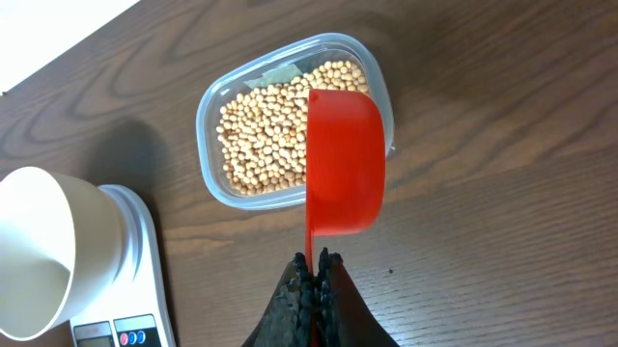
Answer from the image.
- How far are the spot at pixel [415, 306] and the spot at pixel [15, 190] from each other?
A: 42 cm
B: 419 cm
C: 91 cm
D: 195 cm
- A: 42 cm
- What's the depth of the spot at pixel [178, 114] in this frame?
A: 27 cm
B: 54 cm
C: 38 cm
D: 19 cm
- C: 38 cm
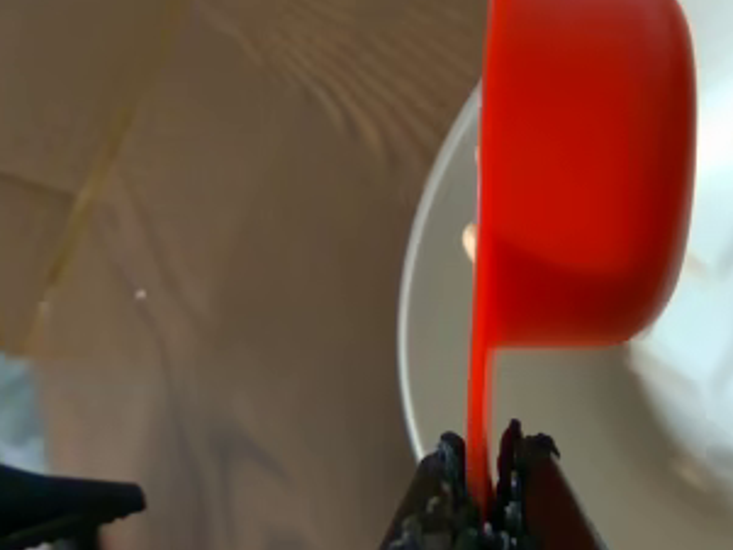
- How far are the spot at pixel [62, 118] and the spot at pixel [281, 397] from each other?
A: 194 cm
B: 55 cm
C: 103 cm
D: 365 cm
- B: 55 cm
- What's the depth of the spot at pixel [342, 276] in this frame?
A: 71 cm
B: 47 cm
C: 31 cm
- B: 47 cm
